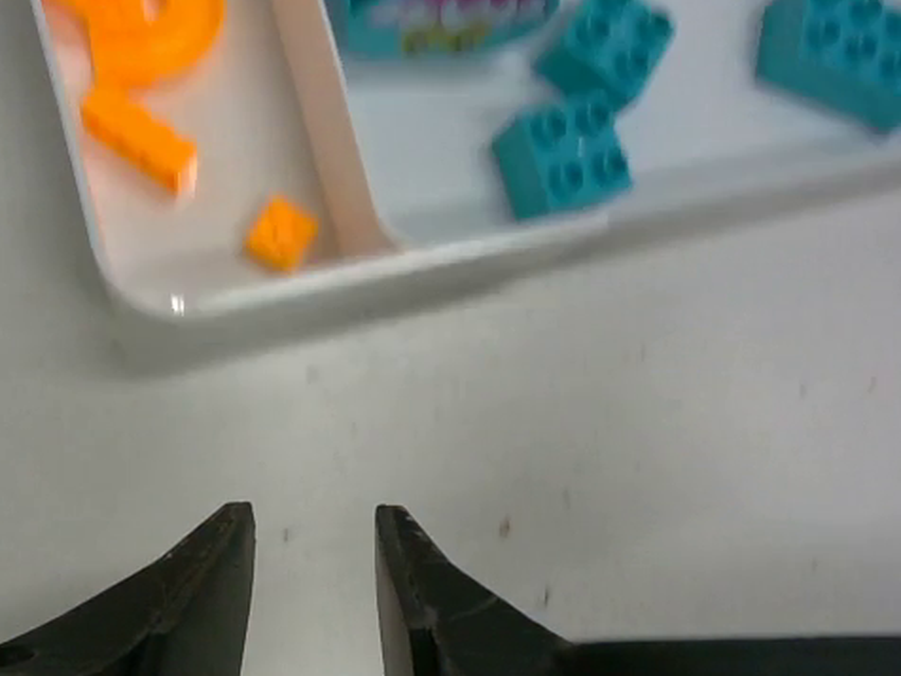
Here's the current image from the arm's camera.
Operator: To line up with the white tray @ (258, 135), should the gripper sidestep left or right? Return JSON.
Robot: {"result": "left"}
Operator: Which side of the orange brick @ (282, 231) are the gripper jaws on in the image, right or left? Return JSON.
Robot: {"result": "right"}
